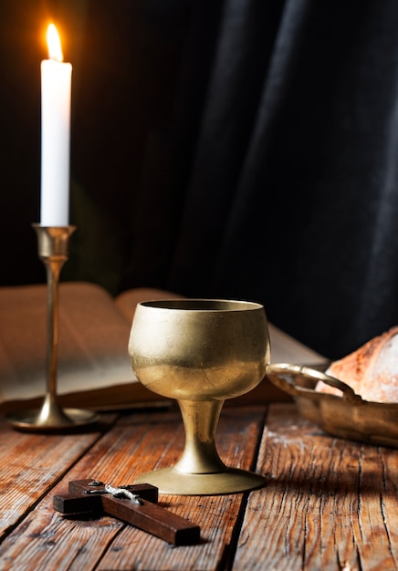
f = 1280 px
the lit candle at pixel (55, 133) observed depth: 997 millimeters.
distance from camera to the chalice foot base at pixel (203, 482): 818 millimeters.
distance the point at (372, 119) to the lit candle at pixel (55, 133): 446 millimeters.
